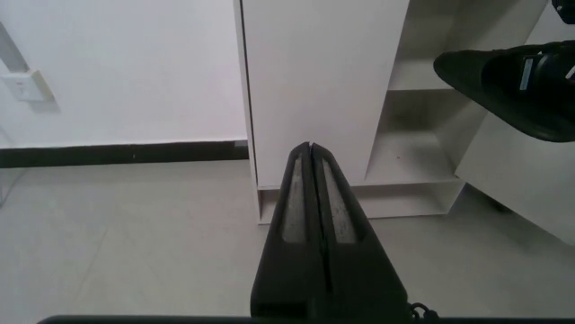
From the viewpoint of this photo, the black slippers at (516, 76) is 0.288 m away.
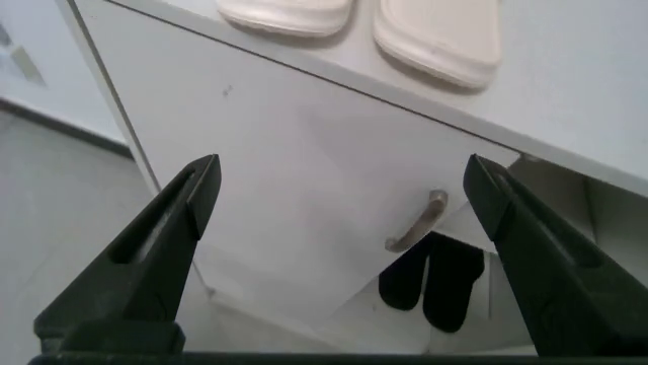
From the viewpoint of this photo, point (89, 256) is 0.710 m away.
